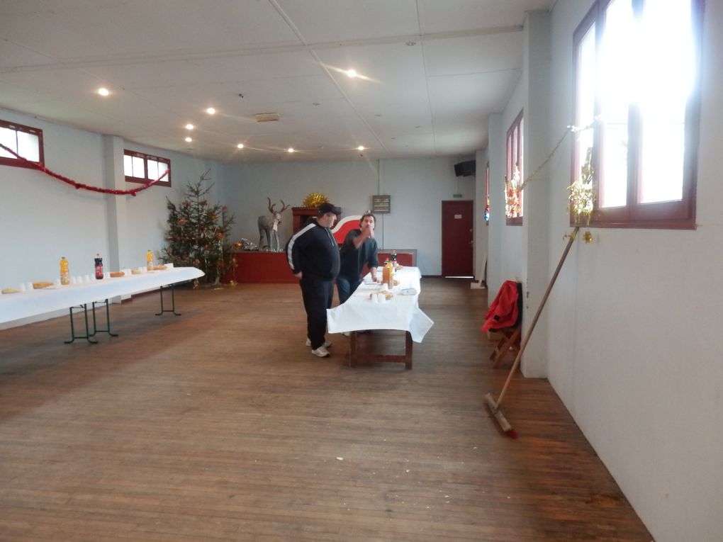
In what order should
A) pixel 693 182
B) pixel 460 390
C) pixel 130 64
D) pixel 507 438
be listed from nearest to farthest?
pixel 693 182, pixel 507 438, pixel 460 390, pixel 130 64

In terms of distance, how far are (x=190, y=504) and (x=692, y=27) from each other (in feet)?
9.99

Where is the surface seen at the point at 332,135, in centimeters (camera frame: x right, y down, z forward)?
(-55, -258, 896)

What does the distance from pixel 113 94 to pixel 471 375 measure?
18.0 feet

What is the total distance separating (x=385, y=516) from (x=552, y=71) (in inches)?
146

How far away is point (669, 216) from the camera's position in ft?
6.24

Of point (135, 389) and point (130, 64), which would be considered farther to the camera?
point (130, 64)

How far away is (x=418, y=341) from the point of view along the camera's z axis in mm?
4445

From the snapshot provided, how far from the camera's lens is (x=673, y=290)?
188 centimetres

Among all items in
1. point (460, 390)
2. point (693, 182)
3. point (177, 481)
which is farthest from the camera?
point (460, 390)

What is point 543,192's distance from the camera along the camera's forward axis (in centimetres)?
412

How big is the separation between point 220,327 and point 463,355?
3407 millimetres

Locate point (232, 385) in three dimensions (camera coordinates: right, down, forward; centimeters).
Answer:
(-114, 101, 417)

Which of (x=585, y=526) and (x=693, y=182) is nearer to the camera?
(x=693, y=182)

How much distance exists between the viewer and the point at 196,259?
34.9ft

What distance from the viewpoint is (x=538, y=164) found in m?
4.15

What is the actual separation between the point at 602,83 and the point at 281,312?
579cm

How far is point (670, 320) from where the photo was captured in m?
1.89

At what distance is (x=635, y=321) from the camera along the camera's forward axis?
2.24 meters

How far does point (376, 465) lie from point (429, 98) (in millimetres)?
5090

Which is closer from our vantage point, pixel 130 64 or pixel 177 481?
pixel 177 481

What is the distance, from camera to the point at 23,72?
5.08 m

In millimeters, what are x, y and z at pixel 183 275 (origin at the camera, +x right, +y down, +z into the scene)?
(-2713, 76, 7176)
